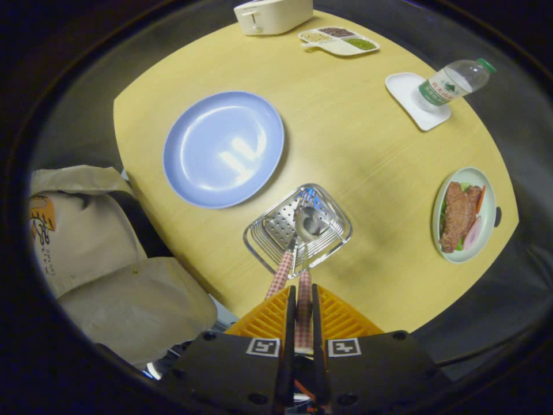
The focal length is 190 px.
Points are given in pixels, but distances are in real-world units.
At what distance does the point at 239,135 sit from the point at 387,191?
266 millimetres

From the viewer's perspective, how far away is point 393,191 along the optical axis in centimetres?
26.6

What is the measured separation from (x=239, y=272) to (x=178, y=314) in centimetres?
15.4

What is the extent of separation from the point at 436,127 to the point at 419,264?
31.5 centimetres

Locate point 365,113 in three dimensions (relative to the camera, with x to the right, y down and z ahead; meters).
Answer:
(0.142, -0.188, 0.257)

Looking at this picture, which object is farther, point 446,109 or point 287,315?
point 446,109

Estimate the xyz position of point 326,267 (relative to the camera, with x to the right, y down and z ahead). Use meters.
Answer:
(0.082, 0.117, 0.299)

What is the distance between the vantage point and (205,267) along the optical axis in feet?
1.122

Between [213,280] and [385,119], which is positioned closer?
[385,119]

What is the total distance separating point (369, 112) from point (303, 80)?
5.43 inches

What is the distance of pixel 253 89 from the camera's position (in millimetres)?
284

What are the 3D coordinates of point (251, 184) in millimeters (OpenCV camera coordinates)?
(-40, -41, 291)

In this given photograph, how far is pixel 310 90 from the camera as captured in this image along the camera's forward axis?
268mm

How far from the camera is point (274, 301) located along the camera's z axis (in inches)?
4.56

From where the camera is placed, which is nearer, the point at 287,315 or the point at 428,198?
the point at 287,315

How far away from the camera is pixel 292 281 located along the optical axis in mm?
309

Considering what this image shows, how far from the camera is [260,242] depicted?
0.310 metres

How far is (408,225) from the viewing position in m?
0.266

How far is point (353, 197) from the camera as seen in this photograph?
279mm

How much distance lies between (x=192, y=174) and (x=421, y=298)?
21.52 inches

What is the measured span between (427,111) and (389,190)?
0.212 m
